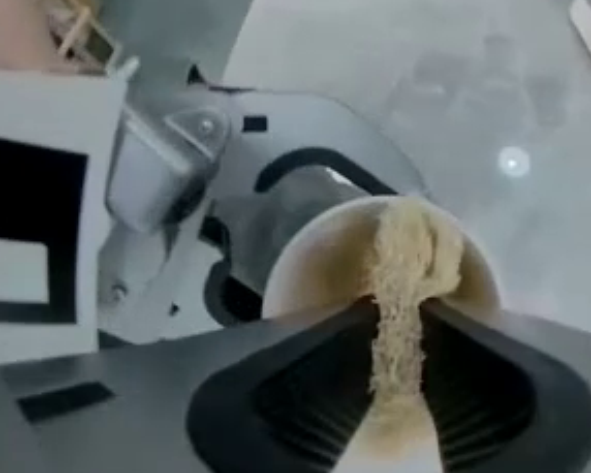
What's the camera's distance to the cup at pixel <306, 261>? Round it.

Depth: 5 in.

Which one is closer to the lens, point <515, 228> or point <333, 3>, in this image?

It looks like point <515, 228> is nearer.

